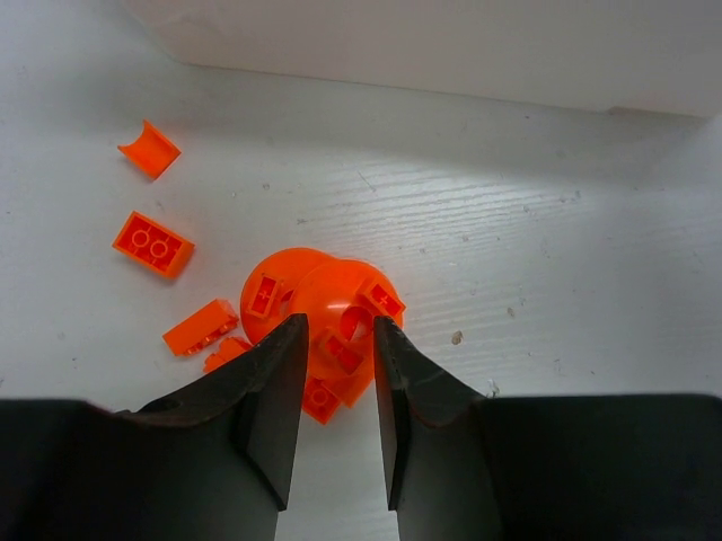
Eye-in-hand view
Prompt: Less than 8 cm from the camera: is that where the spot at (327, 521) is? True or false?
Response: False

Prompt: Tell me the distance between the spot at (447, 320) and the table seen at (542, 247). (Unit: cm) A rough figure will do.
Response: 5 cm

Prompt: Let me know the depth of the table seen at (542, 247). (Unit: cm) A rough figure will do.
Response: 18 cm

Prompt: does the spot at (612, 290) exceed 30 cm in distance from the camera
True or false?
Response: False

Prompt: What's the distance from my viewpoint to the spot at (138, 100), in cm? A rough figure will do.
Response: 18 cm

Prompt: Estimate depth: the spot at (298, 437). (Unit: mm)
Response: 172 mm

